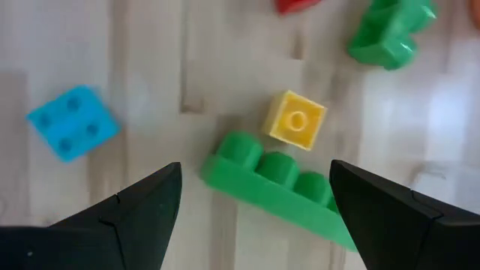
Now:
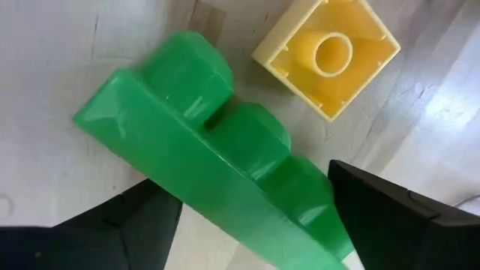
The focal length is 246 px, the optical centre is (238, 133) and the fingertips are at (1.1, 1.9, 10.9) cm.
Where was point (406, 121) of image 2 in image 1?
[354, 137]
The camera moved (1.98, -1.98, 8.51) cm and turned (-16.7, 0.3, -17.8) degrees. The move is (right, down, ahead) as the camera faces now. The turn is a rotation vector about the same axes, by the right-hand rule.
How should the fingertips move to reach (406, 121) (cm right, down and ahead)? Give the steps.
Match in image 1: (354, 137)
Lens distortion: small
With the camera's turn undone = (354, 137) rotated by (16.7, -0.3, 17.8) degrees = (359, 101)
Shift in x = 359 - 406 = -47 px
Pixels from centre = 359 - 238 = 121 px
Depth = (focal length · move right - pixels from centre · move ahead) / shift = (246 · 1.98 - 121 · 8.51) / (-47) = (487.08 - 1029.71) / (-47) = -542.63 / (-47) = 11.5 cm
Right of the camera ≈ 8.0 cm
Down from the camera ≈ -0.6 cm
Offset = (right, down, depth) - fingertips = (8.0, -0.6, 11.5) - (1.1, 1.9, 10.9) = (6.9, -2.5, 0.6) cm
Between the fingers? no
